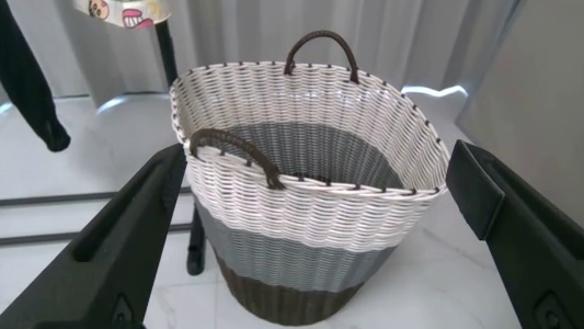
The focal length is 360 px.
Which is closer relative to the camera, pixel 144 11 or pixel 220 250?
pixel 144 11

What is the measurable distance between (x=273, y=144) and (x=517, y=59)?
34.13 inches

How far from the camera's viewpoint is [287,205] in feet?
1.65

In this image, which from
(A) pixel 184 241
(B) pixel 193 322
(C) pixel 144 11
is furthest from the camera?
(A) pixel 184 241

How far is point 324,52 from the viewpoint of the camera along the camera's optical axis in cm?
145.8

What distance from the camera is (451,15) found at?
1420 millimetres

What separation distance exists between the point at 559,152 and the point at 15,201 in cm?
153.4

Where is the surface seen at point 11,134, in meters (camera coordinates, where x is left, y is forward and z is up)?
(0.981, 1.215, 0.105)

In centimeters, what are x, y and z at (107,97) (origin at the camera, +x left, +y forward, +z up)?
(74.9, 142.2, 27.4)

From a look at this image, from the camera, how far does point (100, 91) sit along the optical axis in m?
1.40

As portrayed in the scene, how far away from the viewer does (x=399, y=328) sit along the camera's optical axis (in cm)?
76.7

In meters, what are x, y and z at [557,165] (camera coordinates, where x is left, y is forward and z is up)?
(-0.750, 0.994, -0.001)

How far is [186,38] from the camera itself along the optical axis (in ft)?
4.29

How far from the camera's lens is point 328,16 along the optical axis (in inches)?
53.78

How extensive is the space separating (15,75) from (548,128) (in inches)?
50.47

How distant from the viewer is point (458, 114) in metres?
1.41

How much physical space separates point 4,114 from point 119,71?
43.8 cm

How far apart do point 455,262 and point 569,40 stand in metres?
0.69

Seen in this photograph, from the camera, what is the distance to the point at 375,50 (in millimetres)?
1464

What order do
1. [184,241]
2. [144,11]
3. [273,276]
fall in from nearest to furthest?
[144,11] → [273,276] → [184,241]

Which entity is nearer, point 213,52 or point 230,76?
point 230,76

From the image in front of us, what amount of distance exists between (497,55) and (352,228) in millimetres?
1029
